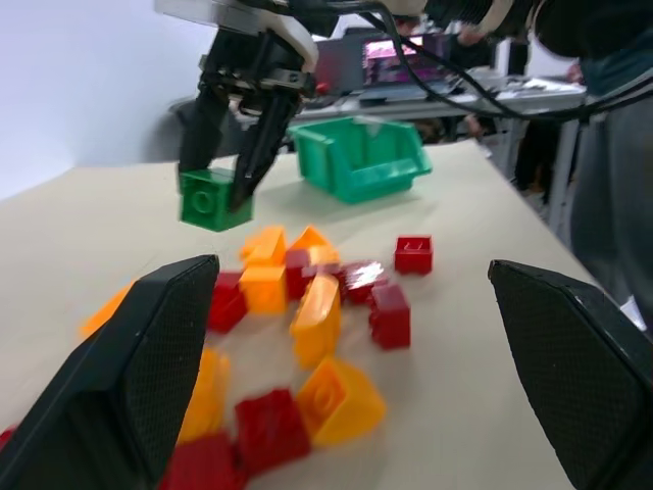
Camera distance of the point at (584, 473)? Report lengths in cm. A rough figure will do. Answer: 7
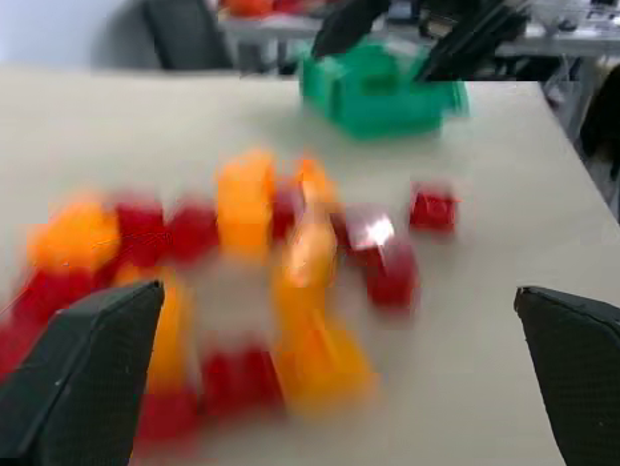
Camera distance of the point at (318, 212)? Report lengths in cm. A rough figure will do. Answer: 33
